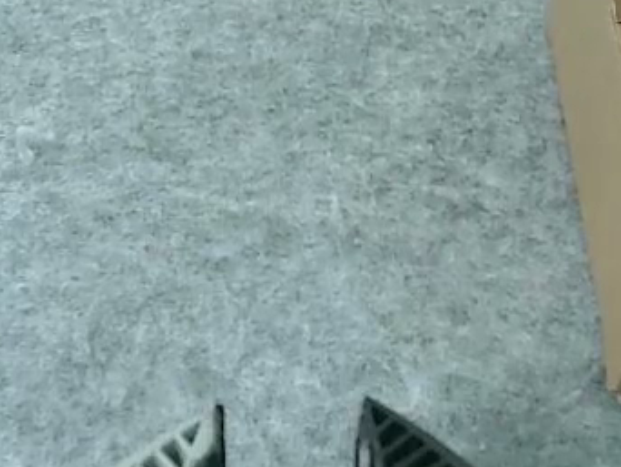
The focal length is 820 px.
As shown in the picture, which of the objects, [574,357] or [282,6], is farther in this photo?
[282,6]

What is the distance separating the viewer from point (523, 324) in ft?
0.70

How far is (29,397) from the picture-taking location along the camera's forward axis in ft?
0.68

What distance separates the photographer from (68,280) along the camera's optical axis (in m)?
0.23

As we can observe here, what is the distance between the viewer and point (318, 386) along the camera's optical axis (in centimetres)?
20.4

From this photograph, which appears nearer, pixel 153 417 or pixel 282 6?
pixel 153 417

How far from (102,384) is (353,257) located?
0.07 metres

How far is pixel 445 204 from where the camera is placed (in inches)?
9.29

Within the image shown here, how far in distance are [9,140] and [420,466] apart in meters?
0.19

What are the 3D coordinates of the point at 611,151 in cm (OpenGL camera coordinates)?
(7.9, 2.1, -21.9)

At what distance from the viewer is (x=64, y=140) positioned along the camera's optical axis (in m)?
0.26

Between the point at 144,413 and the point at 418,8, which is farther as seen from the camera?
the point at 418,8

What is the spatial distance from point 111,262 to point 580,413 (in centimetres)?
13.1

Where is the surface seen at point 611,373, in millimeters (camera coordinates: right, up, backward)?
(76, -35, -204)

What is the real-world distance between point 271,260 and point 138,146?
60 millimetres

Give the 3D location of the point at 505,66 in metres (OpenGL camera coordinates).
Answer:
(0.063, 0.054, -0.270)

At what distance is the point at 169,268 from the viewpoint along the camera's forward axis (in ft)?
0.75

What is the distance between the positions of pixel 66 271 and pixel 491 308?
117 millimetres

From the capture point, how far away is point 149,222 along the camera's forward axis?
236 mm

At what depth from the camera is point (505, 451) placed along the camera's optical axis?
195mm

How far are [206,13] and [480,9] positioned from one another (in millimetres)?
95
